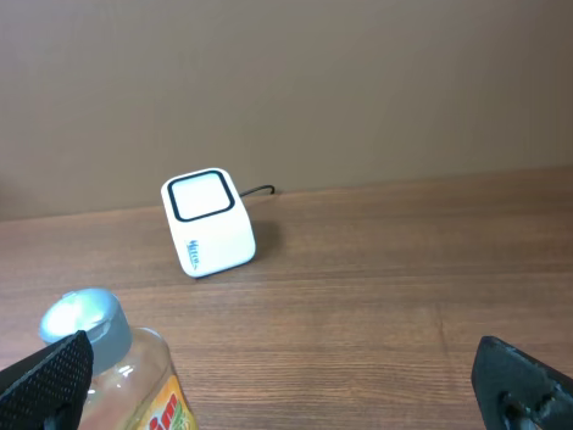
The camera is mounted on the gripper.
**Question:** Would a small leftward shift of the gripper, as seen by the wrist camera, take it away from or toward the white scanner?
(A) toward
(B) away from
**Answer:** A

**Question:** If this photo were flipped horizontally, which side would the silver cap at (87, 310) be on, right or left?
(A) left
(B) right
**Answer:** B

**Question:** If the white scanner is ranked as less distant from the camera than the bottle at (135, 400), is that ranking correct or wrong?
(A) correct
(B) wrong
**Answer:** B

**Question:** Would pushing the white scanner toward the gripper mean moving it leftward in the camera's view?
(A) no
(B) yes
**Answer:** A

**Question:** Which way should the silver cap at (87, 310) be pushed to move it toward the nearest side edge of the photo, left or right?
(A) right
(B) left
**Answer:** B

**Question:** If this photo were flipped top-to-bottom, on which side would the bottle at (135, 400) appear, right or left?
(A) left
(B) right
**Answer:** A

